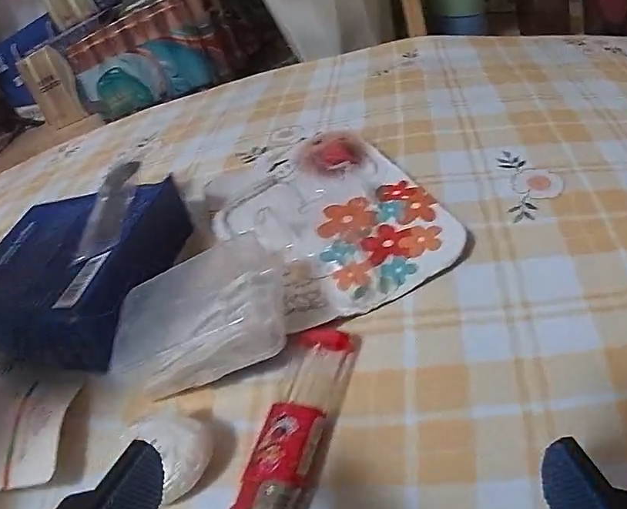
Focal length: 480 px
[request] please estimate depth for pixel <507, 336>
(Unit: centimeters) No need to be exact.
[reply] 18 centimeters
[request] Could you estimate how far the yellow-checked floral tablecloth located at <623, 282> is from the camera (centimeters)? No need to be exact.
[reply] 18 centimeters
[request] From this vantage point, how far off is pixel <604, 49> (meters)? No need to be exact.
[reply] 0.38 meters
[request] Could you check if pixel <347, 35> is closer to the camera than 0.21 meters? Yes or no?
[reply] no
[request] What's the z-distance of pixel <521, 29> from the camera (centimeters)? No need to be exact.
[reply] 50 centimeters
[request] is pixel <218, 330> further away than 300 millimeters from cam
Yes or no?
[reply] no
